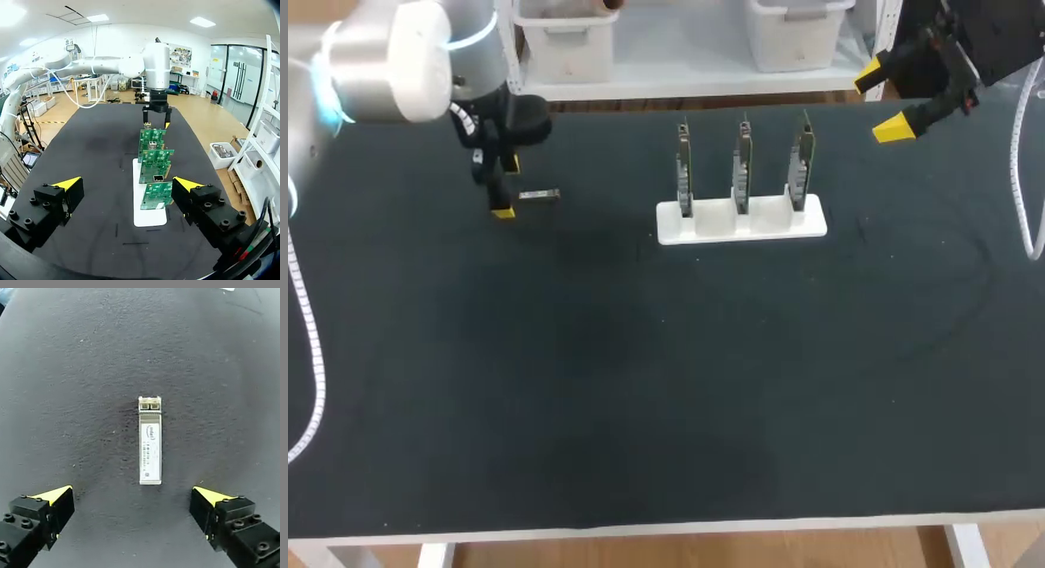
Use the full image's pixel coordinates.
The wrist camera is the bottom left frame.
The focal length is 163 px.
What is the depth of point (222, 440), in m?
0.10
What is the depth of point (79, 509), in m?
0.11
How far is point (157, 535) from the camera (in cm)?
10.4
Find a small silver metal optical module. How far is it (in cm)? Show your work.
Pixel: (149, 440)
Endpoints: (149, 397), (149, 485)
Size in pixels = 485 - 397 = 88 px
Actual size ≈ 5.6 cm
Depth = focal length × actual size / size in pixels = 163 × 5.6 / 88 = 10.4 cm
